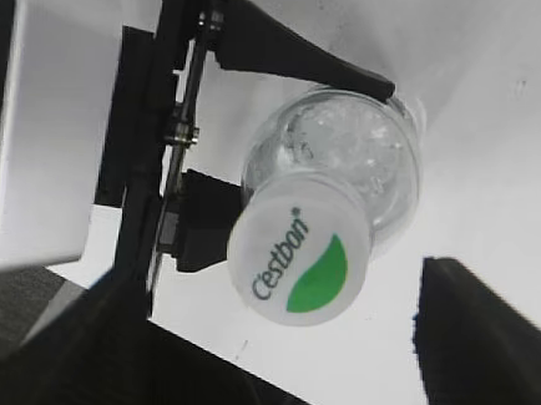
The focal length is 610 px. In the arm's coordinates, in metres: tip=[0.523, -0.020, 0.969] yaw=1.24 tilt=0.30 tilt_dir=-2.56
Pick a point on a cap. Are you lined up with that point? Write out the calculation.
Cap: pixel (299, 249)
Spot straight below the gripper: (300, 275)
Error right in the image ~ 0.000 m
Error up in the image ~ 0.006 m
Image right, in the arm's axes = (cos(yaw), sin(yaw)) = (cos(1.24), sin(1.24)) = (0.325, 0.946)
Image up, in the arm's axes = (-sin(yaw), cos(yaw)) = (-0.946, 0.325)
Move = error right * image right + error up * image up = 0.000 * (0.325, 0.946) + 0.006 * (-0.946, 0.325) = (-0.006, 0.002) m
Target = tip + move = (0.523, -0.020) + (-0.006, 0.002) = (0.517, -0.018) m
Length of the move = sqrt((-0.006)**2 + 0.002**2) = 0.006 m
Lined up (within 0.02 m)? 0.006 < 0.02, so yes
